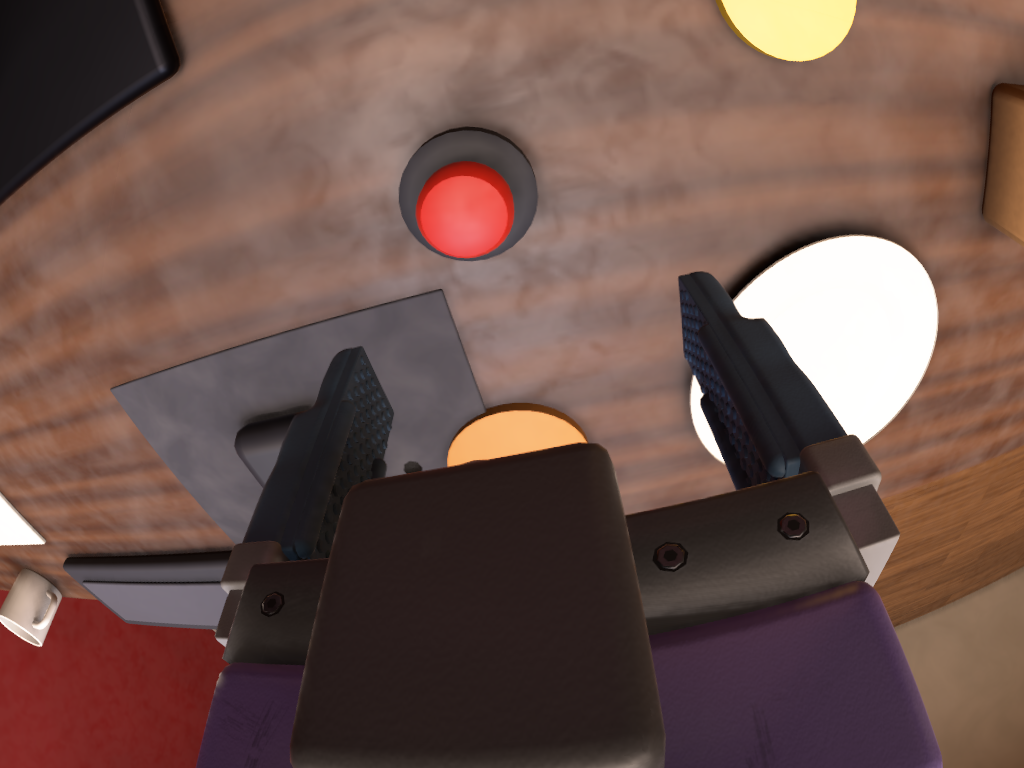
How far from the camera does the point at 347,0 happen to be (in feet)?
0.630

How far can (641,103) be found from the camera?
227 millimetres

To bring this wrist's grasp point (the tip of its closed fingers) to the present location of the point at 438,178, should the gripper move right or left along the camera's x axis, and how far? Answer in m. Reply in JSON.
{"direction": "left", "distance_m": 0.036}

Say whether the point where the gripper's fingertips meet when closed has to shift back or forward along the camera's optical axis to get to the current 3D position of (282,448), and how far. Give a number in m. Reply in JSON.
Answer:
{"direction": "back", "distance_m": 0.035}

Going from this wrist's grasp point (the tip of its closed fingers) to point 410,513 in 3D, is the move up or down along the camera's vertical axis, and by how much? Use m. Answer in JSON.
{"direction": "down", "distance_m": 0.024}

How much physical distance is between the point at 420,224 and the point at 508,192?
0.041 metres

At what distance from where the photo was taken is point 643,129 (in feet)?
0.772

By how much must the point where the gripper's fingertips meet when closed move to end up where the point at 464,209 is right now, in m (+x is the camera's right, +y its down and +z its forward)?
(-0.024, -0.064, 0.058)

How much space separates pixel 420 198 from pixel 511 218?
1.62 inches

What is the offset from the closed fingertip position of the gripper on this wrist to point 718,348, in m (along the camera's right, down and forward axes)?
(0.043, 0.003, -0.044)

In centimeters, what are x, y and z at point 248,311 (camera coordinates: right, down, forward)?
(-16.1, -4.4, 29.3)

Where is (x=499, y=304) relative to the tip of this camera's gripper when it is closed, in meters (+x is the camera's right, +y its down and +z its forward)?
(-0.011, -0.034, 0.138)

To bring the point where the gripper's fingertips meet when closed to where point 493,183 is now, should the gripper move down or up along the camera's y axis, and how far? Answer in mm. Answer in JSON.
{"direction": "up", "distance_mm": 75}

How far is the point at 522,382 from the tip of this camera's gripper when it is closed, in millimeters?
173

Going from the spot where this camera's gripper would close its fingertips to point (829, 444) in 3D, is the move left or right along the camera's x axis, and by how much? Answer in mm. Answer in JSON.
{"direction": "right", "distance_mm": 52}

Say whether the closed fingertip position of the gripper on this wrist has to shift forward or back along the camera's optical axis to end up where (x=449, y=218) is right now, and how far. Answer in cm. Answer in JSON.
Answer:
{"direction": "forward", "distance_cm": 6.1}

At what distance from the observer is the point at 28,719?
3.051 feet

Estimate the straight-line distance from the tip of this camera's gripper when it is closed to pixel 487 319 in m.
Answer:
0.148

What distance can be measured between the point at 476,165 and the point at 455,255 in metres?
0.042

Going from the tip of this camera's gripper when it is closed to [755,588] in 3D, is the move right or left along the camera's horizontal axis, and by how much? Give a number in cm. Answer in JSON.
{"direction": "right", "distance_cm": 2.6}
